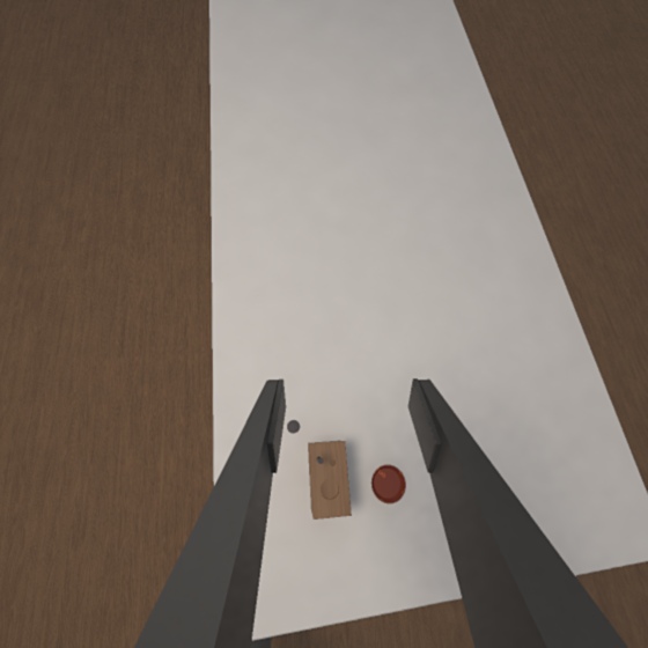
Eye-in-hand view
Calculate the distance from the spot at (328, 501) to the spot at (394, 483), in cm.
roughly 11cm
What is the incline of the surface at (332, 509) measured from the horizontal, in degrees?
roughly 0°
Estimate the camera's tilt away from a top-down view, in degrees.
roughly 20°
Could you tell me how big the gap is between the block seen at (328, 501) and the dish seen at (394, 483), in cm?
roughly 4cm
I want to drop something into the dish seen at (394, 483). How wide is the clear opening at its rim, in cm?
roughly 5cm
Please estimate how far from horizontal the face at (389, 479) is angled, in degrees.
roughly 0°
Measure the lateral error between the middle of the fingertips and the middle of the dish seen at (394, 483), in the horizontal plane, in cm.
roughly 14cm
